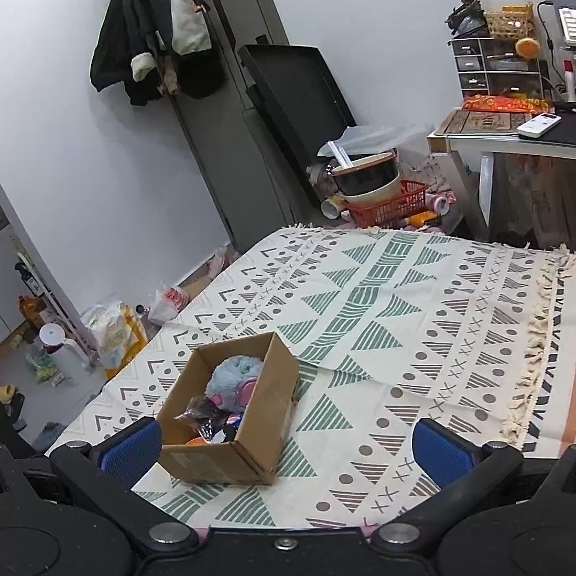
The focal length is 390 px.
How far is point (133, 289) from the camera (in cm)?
169.0
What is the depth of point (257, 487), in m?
0.465
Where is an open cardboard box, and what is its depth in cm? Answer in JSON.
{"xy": [221, 454], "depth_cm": 42.3}
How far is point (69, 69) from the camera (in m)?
1.186
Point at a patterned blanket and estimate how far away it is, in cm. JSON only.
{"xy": [405, 315], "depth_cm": 61.5}
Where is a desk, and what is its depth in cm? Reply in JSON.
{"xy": [562, 132], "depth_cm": 51.2}
